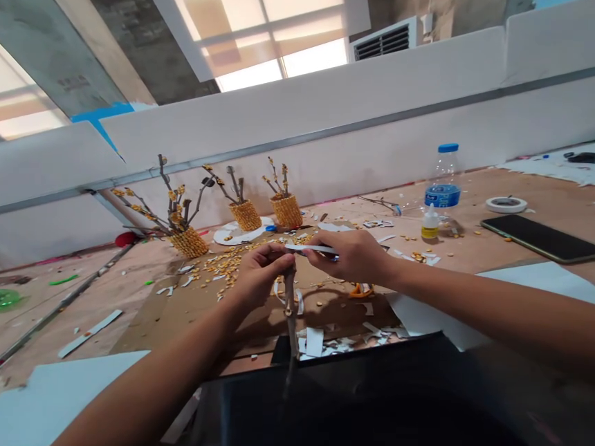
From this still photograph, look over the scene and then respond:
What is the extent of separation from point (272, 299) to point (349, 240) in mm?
240

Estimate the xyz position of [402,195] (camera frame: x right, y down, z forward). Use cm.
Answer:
(35.6, -12.2, 74.4)

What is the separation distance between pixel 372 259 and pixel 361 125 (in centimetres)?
64.7

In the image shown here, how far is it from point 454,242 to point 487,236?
0.228ft

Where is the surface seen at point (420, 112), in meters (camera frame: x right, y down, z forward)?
(0.393, -0.471, 0.705)

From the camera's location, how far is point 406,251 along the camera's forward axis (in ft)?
1.507

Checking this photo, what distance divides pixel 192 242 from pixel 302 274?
0.344 meters

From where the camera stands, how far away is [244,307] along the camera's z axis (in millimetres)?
310

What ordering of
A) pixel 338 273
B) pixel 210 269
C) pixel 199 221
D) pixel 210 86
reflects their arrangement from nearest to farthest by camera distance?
1. pixel 338 273
2. pixel 210 269
3. pixel 199 221
4. pixel 210 86

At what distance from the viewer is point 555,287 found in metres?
0.288

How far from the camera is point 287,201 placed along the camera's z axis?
610 millimetres

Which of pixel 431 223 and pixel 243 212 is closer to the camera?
pixel 431 223

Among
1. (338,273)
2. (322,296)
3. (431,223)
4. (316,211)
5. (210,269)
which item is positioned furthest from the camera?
(316,211)

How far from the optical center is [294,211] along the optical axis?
63.6 cm

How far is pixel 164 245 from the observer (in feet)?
2.582

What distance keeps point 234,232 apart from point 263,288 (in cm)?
46.1

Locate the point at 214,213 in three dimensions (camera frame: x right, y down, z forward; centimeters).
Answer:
(-31.4, -4.9, 82.3)

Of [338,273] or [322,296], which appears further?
[322,296]

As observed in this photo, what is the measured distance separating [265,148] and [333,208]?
34.4 cm

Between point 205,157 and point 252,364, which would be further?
point 205,157

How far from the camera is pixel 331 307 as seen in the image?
360mm

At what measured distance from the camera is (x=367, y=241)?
289 mm

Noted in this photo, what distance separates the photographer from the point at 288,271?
321mm
